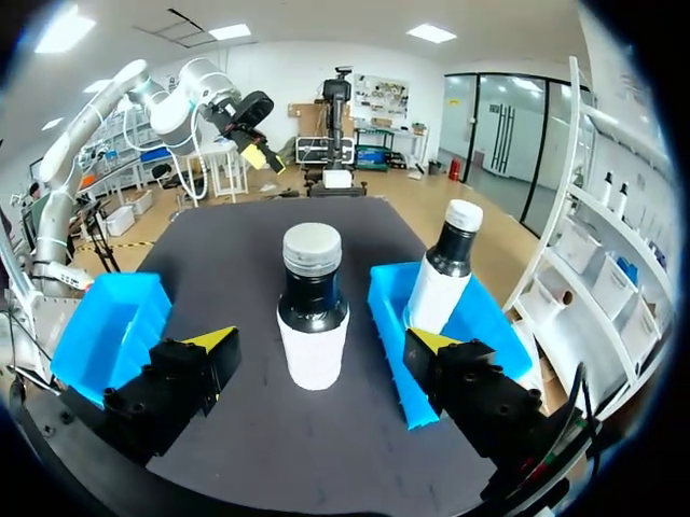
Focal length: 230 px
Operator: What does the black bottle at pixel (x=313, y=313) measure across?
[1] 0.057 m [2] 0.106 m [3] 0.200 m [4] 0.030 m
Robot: [1] 0.057 m
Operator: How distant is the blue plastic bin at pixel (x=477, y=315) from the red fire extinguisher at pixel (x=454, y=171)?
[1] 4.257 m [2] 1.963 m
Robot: [1] 4.257 m
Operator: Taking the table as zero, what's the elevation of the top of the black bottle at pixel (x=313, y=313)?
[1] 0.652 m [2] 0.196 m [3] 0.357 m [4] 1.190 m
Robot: [2] 0.196 m
